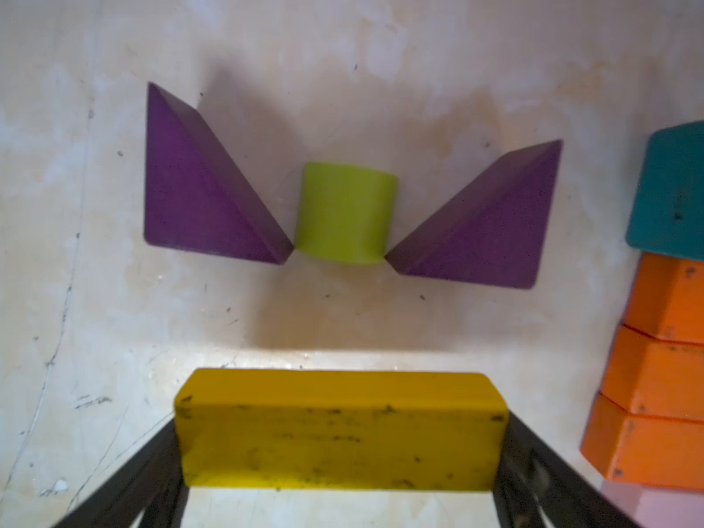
1. Pixel (249, 285) — depth?
1. 0.12 m 2. 0.21 m 3. 0.04 m 4. 0.07 m
1
2. What's the z-distance of pixel (447, 34) from the camera?
1. 0.05 m 2. 0.11 m 3. 0.03 m 4. 0.07 m
2
3. Find the distance between pixel (361, 434) and the camera.
1. 0.05 m 2. 0.08 m 3. 0.04 m
2
4. Pixel (194, 206) is how far from pixel (583, 280)?
1. 0.33 m 2. 0.15 m 3. 0.71 m 4. 1.52 m
2
